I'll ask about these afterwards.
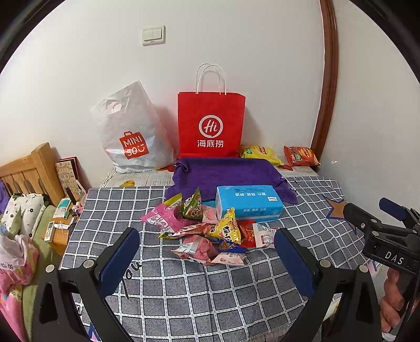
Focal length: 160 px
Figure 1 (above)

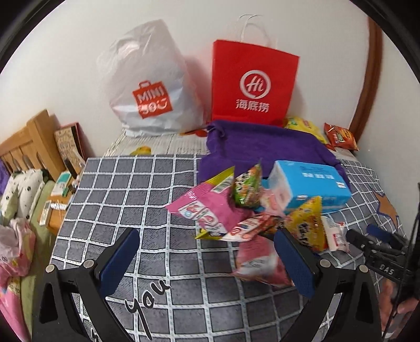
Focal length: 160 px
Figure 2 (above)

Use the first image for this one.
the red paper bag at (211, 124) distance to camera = 532 mm
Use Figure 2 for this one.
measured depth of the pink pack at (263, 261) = 136 mm
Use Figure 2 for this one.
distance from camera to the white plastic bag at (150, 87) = 321 mm
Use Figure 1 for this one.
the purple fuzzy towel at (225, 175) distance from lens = 558 mm
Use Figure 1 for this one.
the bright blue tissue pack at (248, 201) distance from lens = 361 mm
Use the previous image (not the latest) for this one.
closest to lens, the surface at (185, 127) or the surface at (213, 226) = the surface at (213, 226)
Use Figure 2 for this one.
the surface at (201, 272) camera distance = 177 mm
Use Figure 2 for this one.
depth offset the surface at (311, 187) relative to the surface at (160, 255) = 29 mm
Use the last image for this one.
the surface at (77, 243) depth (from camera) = 175 mm
